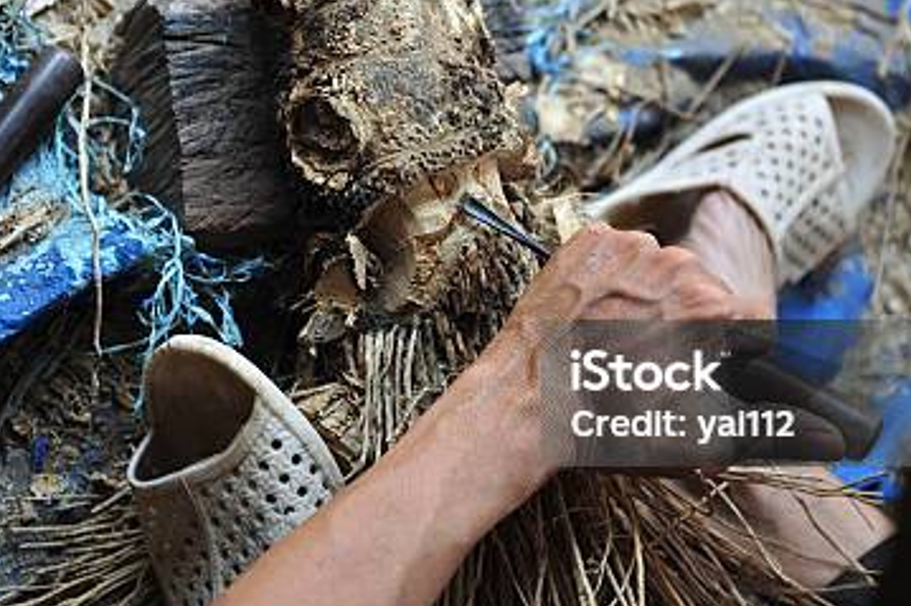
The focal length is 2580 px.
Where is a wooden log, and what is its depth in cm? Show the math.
Location: (234, 107)
Edge pixels: (148, 138), (518, 1)
Size in pixels = √((518 − 148)² + (138 − 1)²) = 395 px
Physical size ≈ 21.4 cm
Distance = focal length × physical size ÷ size in pixels = 2580 × 21.4 ÷ 395 = 139.8 cm
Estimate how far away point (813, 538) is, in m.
1.328
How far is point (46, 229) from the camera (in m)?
1.377
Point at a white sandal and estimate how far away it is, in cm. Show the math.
Location: (777, 168)
Edge pixels: (589, 209), (894, 145)
Size in pixels = √((894 − 589)² + (209 − 145)²) = 312 px
Physical size ≈ 18.8 cm
Distance = focal length × physical size ÷ size in pixels = 2580 × 18.8 ÷ 312 = 155.5 cm
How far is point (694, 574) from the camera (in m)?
1.295
